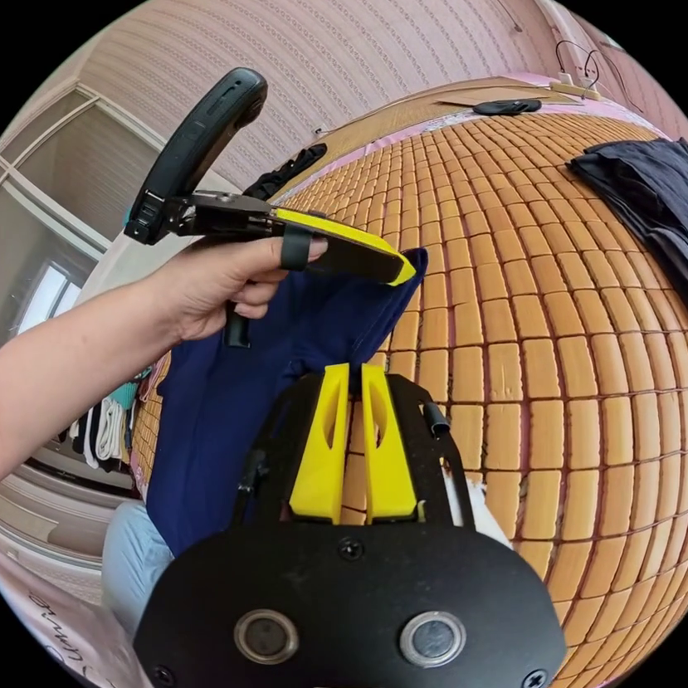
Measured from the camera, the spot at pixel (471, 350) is 13.4 cm away.
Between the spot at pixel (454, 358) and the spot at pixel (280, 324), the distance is 19.7 cm.
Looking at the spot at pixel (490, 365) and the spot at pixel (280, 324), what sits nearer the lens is the spot at pixel (490, 365).
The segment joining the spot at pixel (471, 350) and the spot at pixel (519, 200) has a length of 17.6 cm.
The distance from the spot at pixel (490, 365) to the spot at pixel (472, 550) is 11.1 cm.
